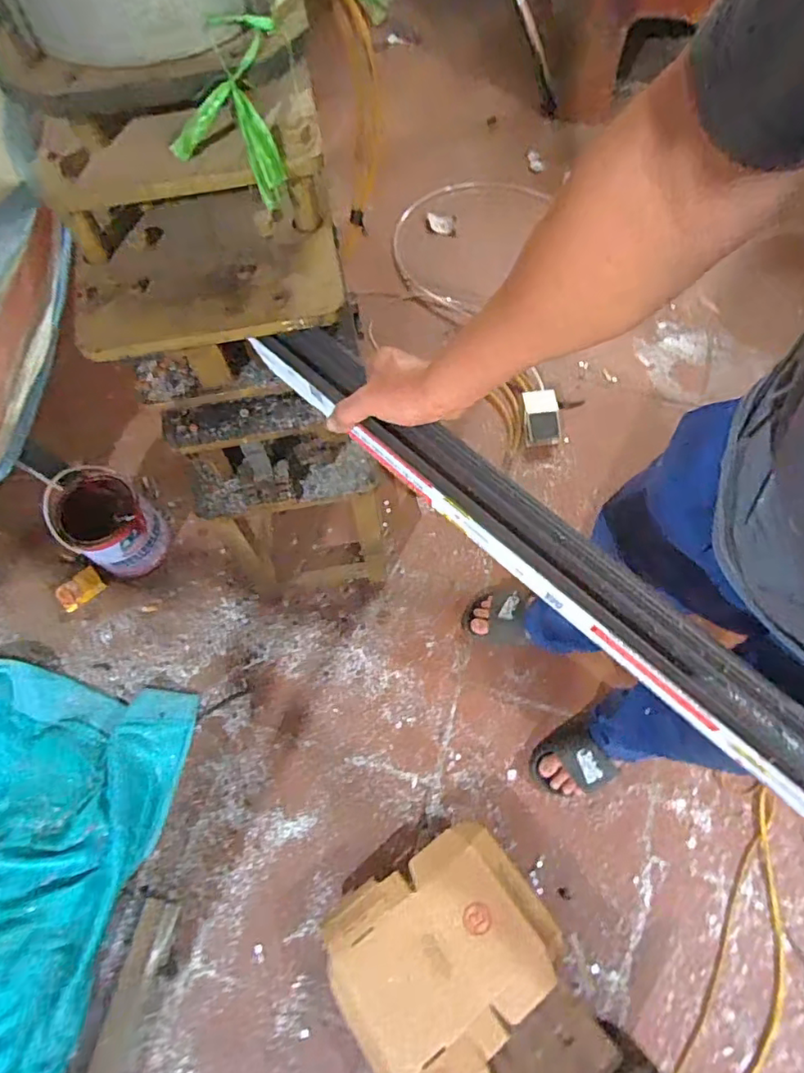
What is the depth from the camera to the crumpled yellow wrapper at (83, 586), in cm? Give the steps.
Opposite edges: (60, 605), (100, 574)
Physical size across the line of sight ≈ 11.0 cm
Size in the image = √((100 − 60)² + (605 − 574)²) = 51 px
Focal length ≈ 580 px
Depth = focal length × physical size ÷ size in the image = 580 × 11.0 ÷ 51 = 125.1 cm
